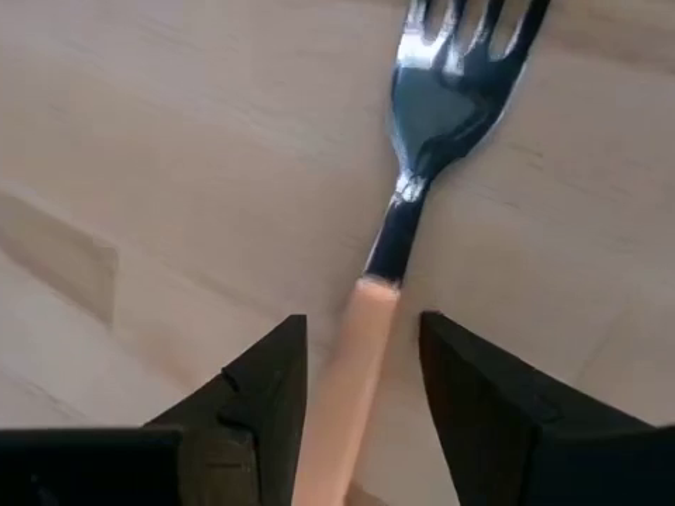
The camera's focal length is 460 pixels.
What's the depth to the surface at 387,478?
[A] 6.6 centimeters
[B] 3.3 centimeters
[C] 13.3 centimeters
C
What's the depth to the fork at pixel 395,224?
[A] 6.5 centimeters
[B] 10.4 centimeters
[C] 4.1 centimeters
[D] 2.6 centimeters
B
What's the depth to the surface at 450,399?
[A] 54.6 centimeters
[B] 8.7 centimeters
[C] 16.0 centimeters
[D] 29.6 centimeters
B
